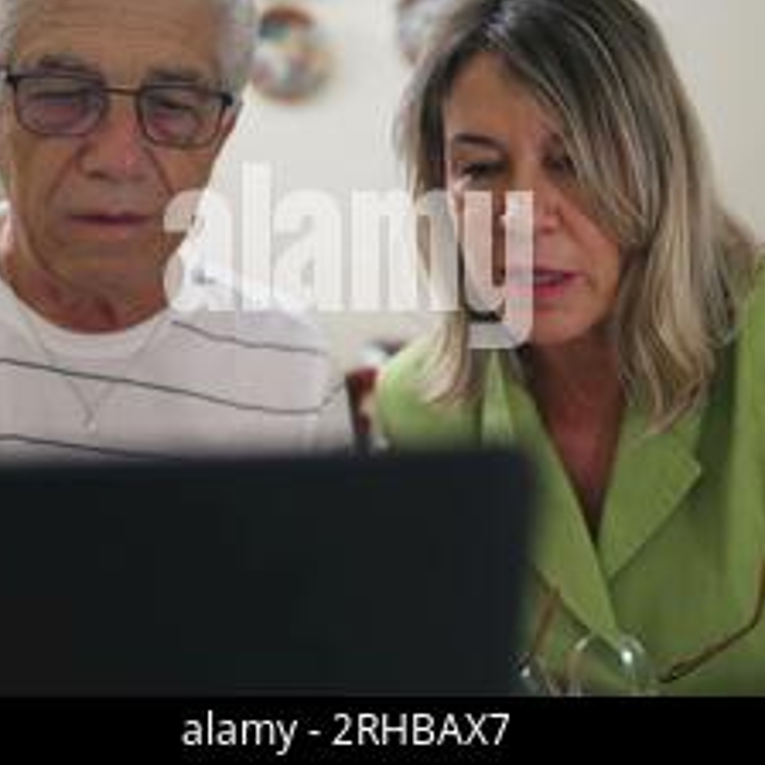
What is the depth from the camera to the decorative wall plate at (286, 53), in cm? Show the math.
Opposite edges: (291, 4), (291, 104)
Actual size across the view ≈ 12.8 cm
Size in pixels = 104 - 4 = 100 px
Focal length ≈ 1340 px
Distance = focal length × actual size / size in pixels = 1340 × 12.8 / 100 = 171.5 cm
